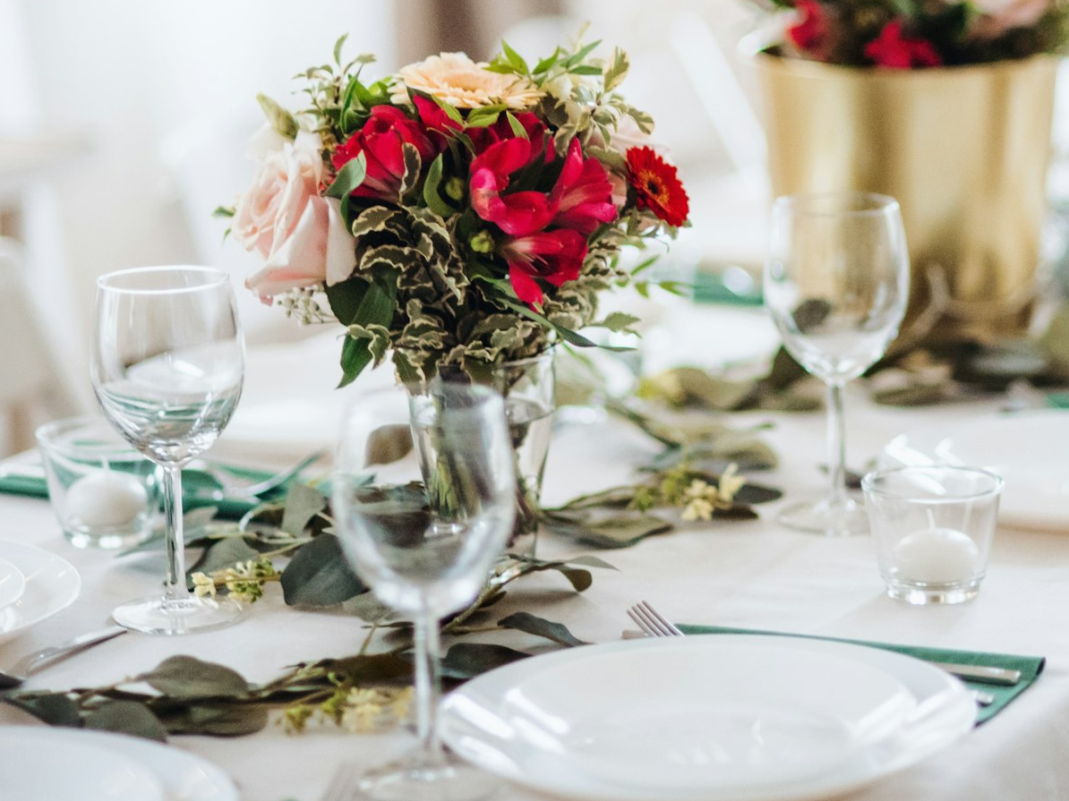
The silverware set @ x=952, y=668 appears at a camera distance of 4.5 feet.
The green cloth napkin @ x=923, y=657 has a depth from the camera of 4.5 feet.
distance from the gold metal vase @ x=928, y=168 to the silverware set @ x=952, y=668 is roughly 1.9 feet
